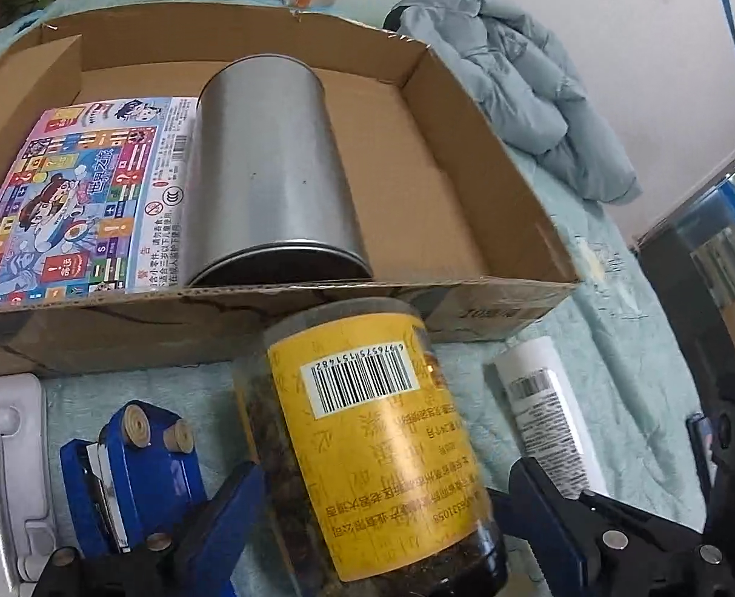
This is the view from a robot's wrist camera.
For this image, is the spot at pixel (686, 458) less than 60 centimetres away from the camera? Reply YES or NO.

YES

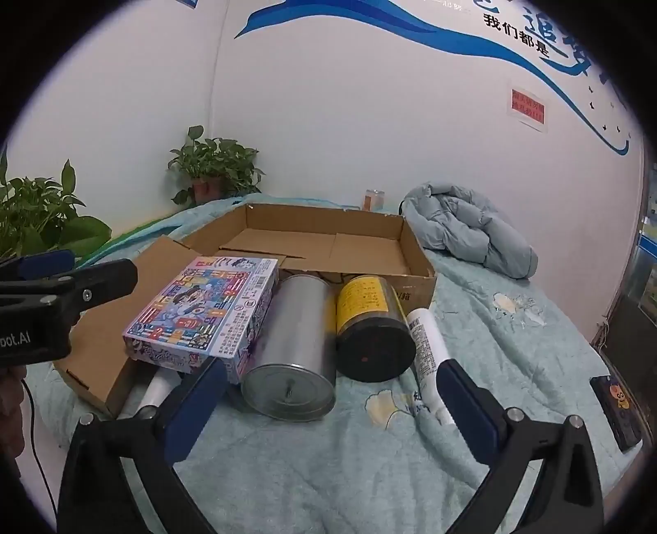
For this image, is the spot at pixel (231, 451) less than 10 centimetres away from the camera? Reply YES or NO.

NO

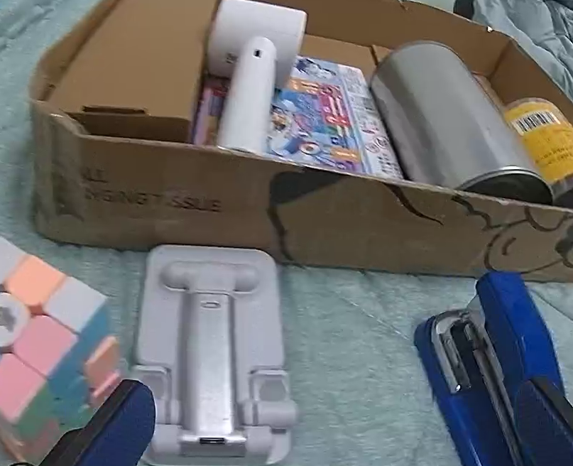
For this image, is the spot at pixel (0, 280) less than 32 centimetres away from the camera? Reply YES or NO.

YES

